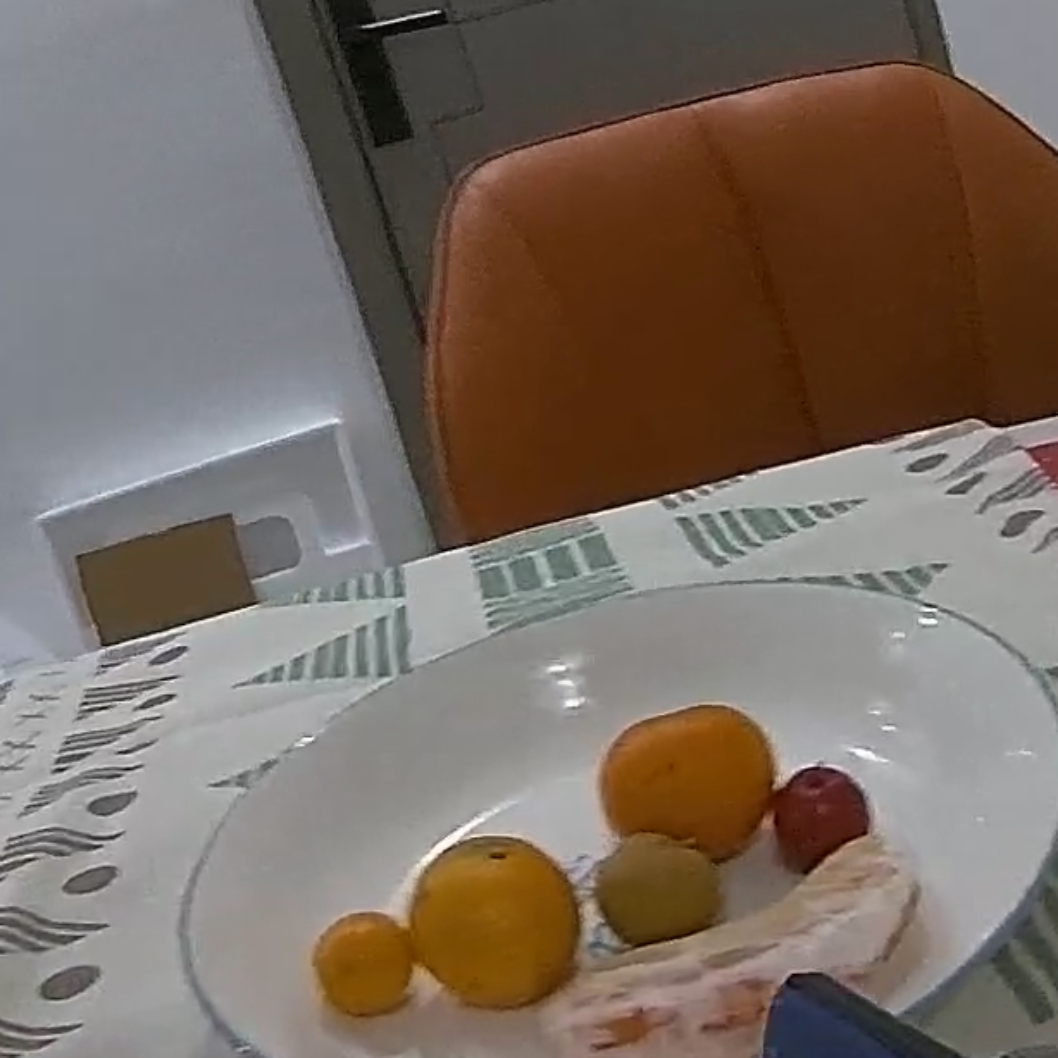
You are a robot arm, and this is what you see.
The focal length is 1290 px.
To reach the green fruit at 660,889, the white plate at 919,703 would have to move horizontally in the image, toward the left.
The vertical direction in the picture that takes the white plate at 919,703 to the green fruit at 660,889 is down.
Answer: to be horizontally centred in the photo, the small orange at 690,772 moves left.
